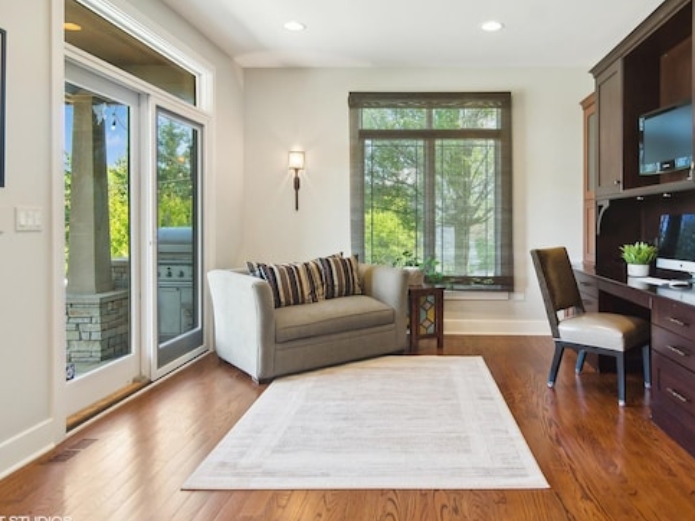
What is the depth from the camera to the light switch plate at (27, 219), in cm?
219.7
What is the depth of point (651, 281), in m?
2.938
